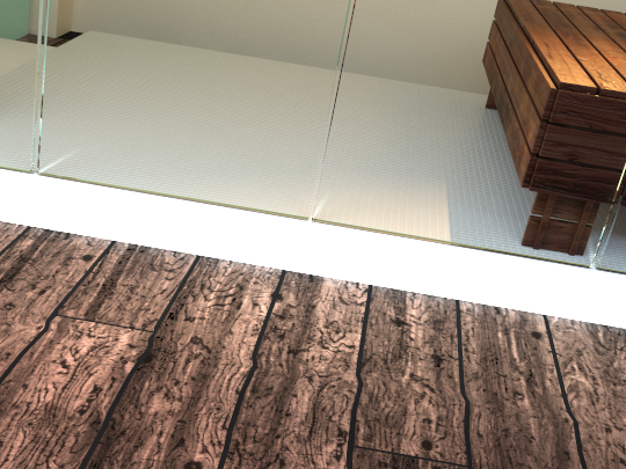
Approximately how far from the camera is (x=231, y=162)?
2.43 metres

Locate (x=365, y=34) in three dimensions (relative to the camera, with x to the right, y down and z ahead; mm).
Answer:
(116, -441, 2289)

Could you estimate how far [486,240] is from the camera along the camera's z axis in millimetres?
2450

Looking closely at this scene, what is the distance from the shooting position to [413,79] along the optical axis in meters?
2.32

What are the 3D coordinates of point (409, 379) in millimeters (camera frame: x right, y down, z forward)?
(195, 293, 2070)

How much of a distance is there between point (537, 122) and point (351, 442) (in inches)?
36.0

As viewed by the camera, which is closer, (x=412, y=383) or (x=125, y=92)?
(x=412, y=383)

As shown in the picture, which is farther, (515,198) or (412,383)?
(515,198)

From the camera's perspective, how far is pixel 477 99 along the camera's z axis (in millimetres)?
2319

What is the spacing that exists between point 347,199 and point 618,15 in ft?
2.36

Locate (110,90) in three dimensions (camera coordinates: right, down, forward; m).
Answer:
(-0.47, -0.33, 2.39)

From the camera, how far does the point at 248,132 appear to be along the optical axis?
7.87 ft

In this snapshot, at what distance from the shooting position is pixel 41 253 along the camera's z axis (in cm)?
238

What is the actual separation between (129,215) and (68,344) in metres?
0.56

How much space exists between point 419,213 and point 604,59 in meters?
0.53

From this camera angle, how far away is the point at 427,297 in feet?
8.13

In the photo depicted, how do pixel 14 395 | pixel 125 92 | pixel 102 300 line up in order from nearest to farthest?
pixel 14 395, pixel 102 300, pixel 125 92

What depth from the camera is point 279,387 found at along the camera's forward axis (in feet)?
6.42

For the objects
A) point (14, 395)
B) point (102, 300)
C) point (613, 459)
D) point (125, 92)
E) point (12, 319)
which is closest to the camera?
point (14, 395)

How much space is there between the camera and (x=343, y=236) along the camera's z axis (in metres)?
2.45

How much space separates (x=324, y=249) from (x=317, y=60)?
45cm

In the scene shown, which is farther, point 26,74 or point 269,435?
point 26,74

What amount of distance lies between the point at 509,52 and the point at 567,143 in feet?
0.81
